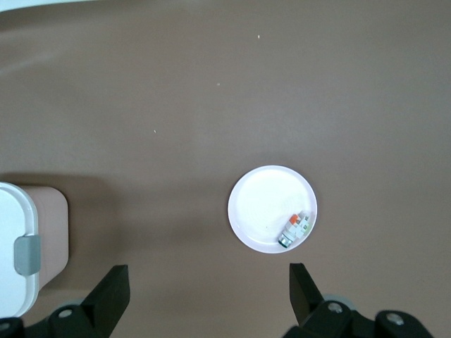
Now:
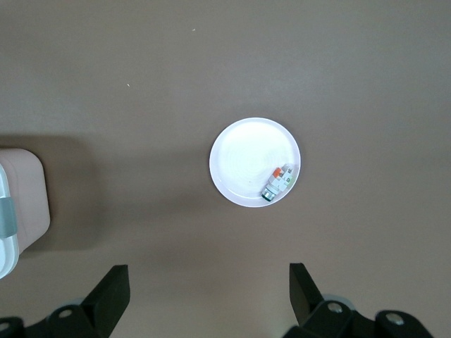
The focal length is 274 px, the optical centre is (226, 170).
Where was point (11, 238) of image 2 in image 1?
[34, 276]
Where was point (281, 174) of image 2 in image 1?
[298, 221]
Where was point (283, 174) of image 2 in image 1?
[300, 221]
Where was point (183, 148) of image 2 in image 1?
[203, 192]
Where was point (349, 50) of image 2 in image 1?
[363, 105]
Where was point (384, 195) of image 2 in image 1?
[402, 246]
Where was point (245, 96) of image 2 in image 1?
[264, 144]
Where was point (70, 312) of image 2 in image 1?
on the gripper
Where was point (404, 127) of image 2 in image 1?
[419, 178]
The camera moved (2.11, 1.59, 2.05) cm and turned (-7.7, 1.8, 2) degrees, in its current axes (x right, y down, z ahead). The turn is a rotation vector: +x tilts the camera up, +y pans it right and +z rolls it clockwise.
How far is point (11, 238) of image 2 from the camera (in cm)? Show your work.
In image 1: (34, 276)
Lens distortion: small
Without the rotation = (34, 276) rotated by (7.7, -1.8, -2) degrees = (33, 244)
Shift in x = 33 - 11 = 22 px
Pixels from centre = 33 - 226 = -193 px
Depth = (focal length · move right - pixels from centre · move ahead) / shift = (274 · 2.11 - (-193) · 2.05) / 22 = (578.14 - (-395.65)) / 22 = 973.79 / 22 = 44.3 cm
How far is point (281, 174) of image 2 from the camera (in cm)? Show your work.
In image 1: (298, 221)
Lens distortion: small
Without the rotation = (298, 221) rotated by (7.7, -1.8, -2) degrees = (289, 181)
Shift in x = 289 - 281 = 8 px, too small to triangulate
Depth by eye ≈ 54.3 cm
